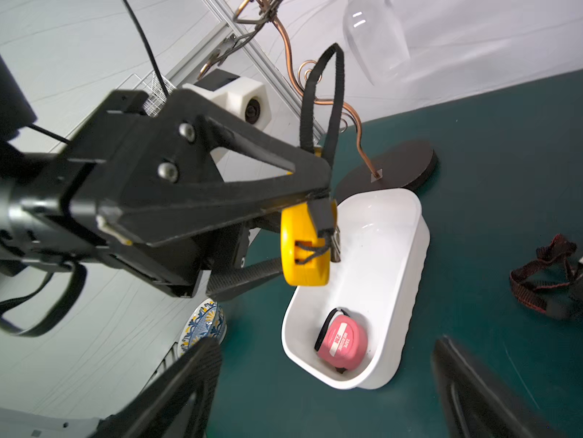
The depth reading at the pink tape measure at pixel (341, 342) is 32 centimeters.
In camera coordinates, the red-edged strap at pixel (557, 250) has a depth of 22 centimeters.
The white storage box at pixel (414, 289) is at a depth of 29 centimeters.
